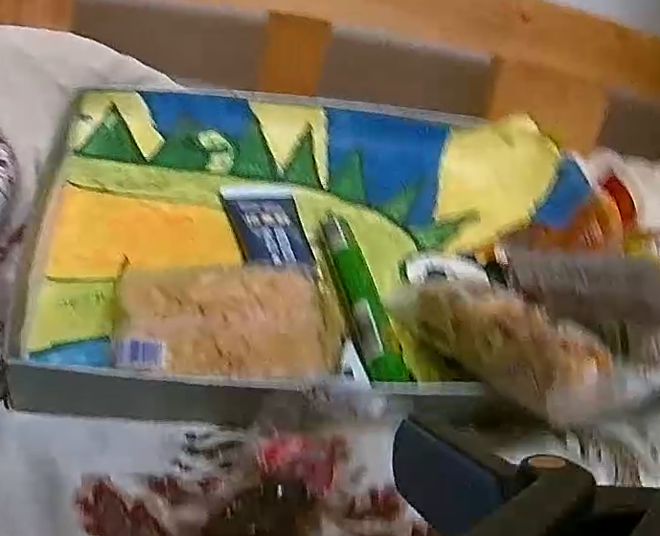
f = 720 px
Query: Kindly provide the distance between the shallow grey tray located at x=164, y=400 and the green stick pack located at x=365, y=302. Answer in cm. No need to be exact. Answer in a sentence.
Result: Measured in 3D, the distance from the shallow grey tray located at x=164, y=400 to the green stick pack located at x=365, y=302 is 12 cm.
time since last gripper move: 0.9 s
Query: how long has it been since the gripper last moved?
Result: 0.9 s
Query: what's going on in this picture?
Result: a blurry view of a shallow tray with a colourful painted landscape inside, holding a few packaged items, with part of a dark gripper at the bottom right.
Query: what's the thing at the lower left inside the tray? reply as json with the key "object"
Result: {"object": "tan pack with a barcode label"}
